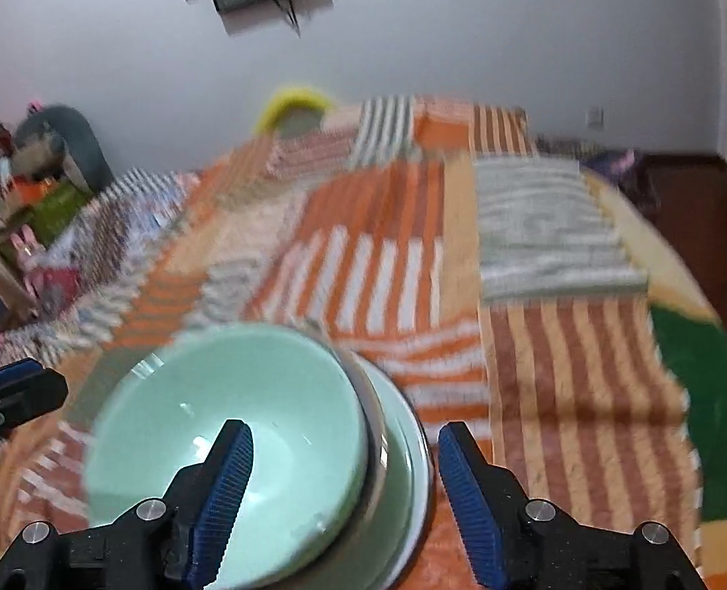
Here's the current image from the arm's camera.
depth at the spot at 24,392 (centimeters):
13
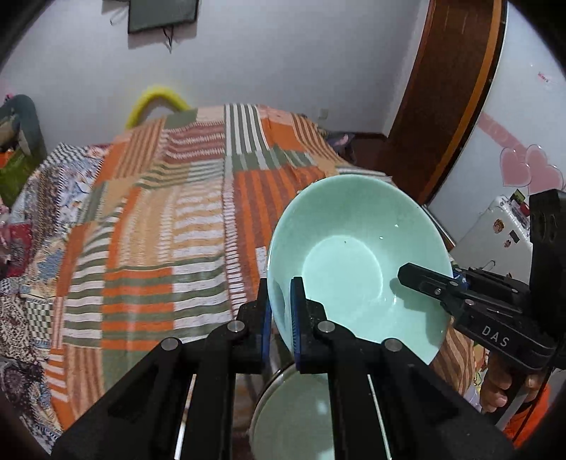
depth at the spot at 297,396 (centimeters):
17
